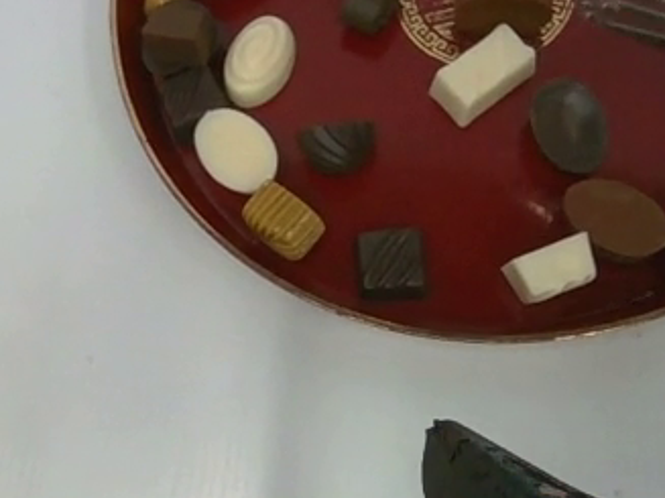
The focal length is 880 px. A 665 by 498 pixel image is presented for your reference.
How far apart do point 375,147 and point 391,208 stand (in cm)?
2.7

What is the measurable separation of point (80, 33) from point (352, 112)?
5.19 inches

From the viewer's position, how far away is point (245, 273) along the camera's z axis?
1.169ft

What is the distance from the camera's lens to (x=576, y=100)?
0.348 m

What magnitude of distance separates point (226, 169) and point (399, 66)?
84 millimetres

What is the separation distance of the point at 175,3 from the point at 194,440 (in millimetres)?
178

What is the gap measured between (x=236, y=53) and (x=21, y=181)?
109mm

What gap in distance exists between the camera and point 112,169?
1.230 feet

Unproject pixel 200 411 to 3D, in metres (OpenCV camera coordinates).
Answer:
(-0.053, 0.064, 0.340)

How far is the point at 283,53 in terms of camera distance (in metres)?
0.370

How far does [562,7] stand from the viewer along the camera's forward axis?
1.235 ft

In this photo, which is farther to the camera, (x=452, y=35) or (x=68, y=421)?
(x=452, y=35)

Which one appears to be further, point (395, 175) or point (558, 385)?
point (395, 175)

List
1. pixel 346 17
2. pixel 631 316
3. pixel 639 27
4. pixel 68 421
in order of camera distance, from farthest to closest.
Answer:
pixel 346 17 → pixel 68 421 → pixel 631 316 → pixel 639 27

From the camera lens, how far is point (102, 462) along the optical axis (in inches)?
13.25

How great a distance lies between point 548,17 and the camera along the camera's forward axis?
36.8 centimetres

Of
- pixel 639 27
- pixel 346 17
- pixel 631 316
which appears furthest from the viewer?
pixel 346 17

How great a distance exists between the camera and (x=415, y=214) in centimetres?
35.4

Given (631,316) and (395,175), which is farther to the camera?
(395,175)

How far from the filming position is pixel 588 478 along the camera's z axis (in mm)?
325

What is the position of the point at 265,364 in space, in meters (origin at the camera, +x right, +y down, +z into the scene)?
(-0.027, 0.046, 0.344)

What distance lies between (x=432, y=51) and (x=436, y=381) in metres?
0.134

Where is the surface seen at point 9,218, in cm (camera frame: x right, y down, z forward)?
(-14.2, -1.4, 37.1)
